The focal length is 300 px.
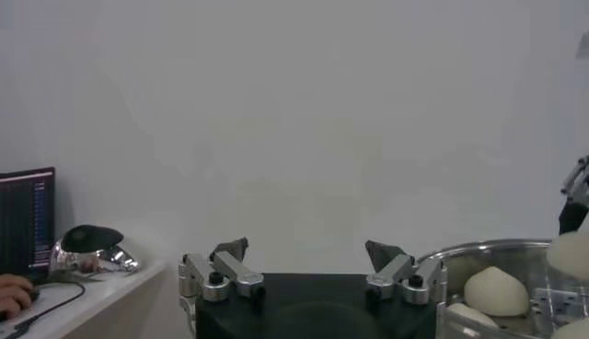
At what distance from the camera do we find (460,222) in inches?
25.38

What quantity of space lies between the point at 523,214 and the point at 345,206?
1.217 ft

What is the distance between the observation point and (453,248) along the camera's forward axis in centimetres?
46.5

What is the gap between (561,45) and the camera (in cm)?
60.1

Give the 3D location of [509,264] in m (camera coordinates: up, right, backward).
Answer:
(-0.141, 0.320, -0.449)

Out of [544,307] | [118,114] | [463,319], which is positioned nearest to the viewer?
[463,319]

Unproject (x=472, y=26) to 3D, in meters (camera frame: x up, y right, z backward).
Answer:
(0.294, 0.361, -0.613)

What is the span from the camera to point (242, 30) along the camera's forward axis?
0.661m

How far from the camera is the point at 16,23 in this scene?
2.342ft

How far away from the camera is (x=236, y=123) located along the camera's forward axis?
2.216 feet

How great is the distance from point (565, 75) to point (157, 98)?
86.4cm

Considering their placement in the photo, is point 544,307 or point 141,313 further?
point 141,313

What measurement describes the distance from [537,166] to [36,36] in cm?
116.1

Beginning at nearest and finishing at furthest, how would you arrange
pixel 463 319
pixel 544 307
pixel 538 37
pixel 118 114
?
pixel 463 319, pixel 544 307, pixel 538 37, pixel 118 114

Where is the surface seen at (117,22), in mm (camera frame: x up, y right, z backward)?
(340, -411, -690)

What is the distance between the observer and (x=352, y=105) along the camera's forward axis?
648 mm

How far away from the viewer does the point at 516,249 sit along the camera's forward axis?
44.8 cm

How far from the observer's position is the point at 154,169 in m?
0.700

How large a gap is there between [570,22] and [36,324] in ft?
3.474

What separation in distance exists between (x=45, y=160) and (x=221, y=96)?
46.6cm

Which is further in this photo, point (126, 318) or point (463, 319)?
point (126, 318)

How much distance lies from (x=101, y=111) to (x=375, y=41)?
64.1 cm

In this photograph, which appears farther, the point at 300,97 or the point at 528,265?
the point at 300,97
